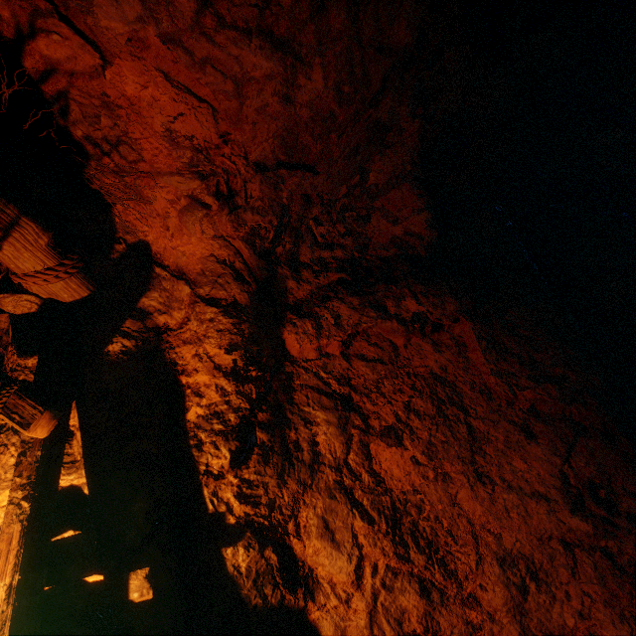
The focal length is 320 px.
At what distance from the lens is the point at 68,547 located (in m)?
2.07

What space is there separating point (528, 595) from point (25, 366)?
13.1 feet

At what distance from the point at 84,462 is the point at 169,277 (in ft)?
5.24

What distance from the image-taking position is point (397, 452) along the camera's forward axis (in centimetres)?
260

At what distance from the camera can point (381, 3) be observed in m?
2.07

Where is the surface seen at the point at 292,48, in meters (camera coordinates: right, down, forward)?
(-0.17, -1.79, 2.11)

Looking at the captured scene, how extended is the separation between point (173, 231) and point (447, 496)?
3.09m

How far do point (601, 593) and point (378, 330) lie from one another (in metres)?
2.26

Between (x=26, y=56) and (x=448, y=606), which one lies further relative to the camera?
(x=448, y=606)

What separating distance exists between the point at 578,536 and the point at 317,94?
12.0ft

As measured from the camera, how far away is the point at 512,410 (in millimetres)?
2637

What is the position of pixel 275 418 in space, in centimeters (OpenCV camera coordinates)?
(-36, 85, 269)

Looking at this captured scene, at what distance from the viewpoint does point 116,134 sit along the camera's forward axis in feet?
7.42

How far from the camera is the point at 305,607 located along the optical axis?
233cm

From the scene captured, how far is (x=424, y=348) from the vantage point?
292 cm

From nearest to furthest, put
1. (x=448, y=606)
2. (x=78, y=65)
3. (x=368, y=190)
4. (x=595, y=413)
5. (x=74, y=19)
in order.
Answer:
(x=74, y=19)
(x=78, y=65)
(x=448, y=606)
(x=595, y=413)
(x=368, y=190)

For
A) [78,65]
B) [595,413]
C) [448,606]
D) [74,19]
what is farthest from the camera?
[595,413]

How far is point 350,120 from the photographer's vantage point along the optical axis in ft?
8.62

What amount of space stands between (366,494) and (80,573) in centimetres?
197

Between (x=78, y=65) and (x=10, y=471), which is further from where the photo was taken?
(x=10, y=471)

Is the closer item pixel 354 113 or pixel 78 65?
pixel 78 65

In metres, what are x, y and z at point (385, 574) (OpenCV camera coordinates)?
(0.49, 1.89, 2.34)

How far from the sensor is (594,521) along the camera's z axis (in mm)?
2207
